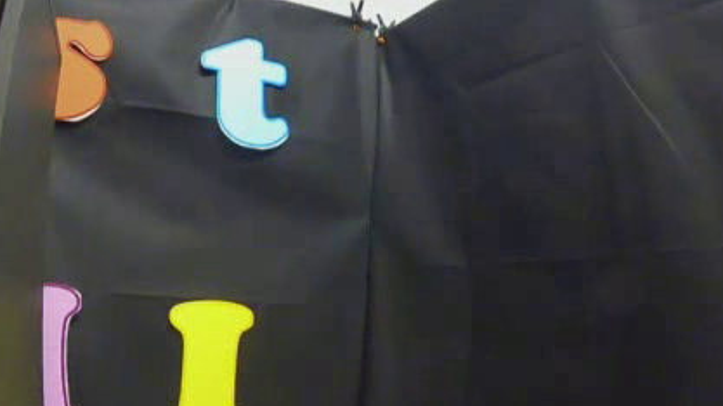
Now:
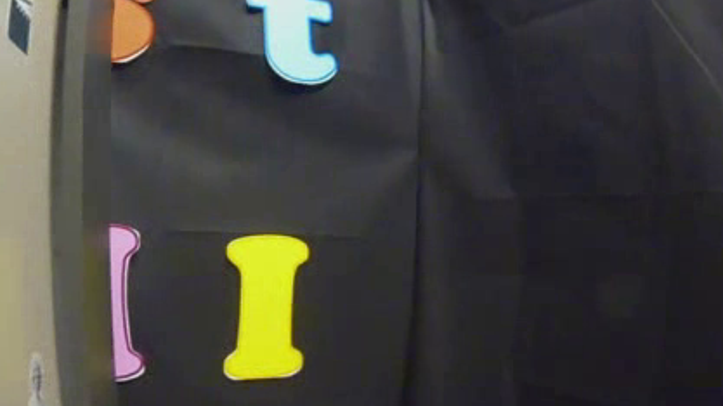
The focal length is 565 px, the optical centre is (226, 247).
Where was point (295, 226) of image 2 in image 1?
[242, 292]
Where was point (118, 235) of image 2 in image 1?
[55, 294]
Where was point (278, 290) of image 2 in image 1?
[222, 356]
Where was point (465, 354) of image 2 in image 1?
out of view
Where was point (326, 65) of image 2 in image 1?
[279, 129]
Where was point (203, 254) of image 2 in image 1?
[146, 317]
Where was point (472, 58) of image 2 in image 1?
[425, 121]
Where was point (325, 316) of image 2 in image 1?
[270, 382]
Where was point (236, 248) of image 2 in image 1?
[180, 313]
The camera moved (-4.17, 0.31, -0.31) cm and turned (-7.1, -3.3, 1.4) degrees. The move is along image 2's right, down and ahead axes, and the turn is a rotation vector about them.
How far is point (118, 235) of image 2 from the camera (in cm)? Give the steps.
In image 1: (55, 294)
Lens distortion: too large to triangulate
Estimated depth: about 96.9 cm
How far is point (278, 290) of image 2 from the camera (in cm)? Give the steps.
In image 1: (222, 356)
Lens distortion: too large to triangulate
Estimated depth: about 104.8 cm
